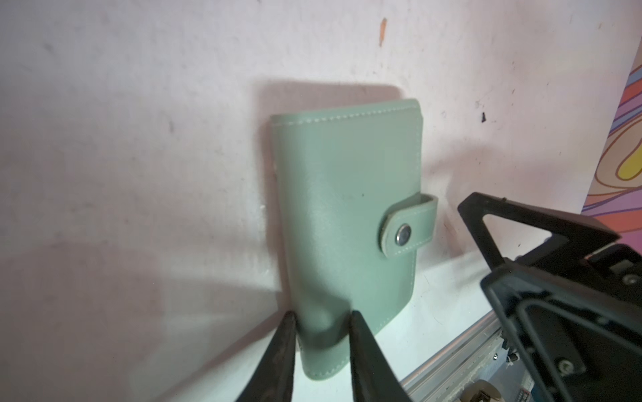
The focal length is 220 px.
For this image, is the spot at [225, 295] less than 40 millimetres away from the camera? no
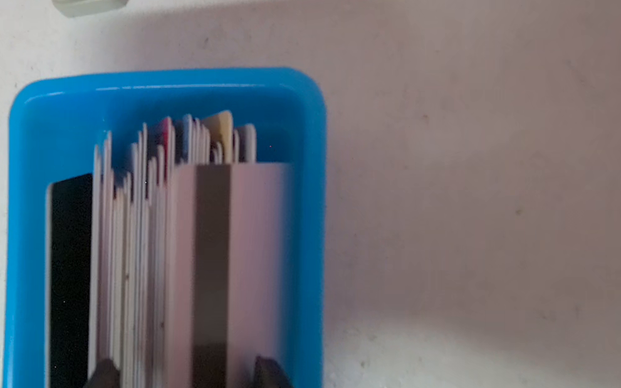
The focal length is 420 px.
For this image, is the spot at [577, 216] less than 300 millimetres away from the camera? yes
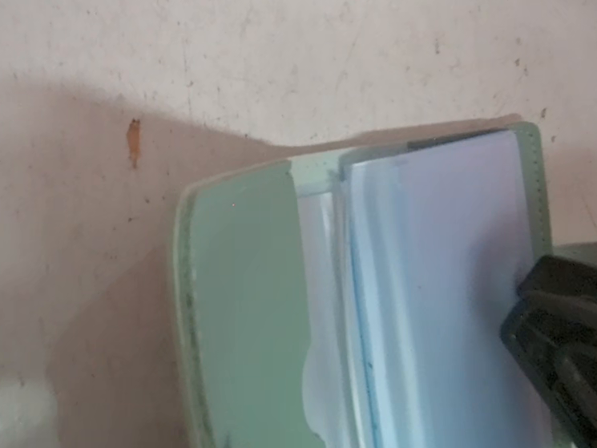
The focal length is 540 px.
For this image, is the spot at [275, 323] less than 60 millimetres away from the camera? no
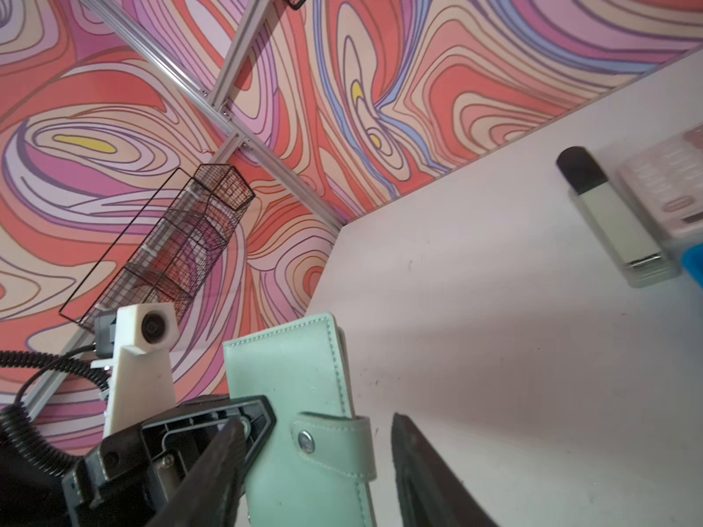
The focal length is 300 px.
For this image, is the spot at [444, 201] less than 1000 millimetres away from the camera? yes
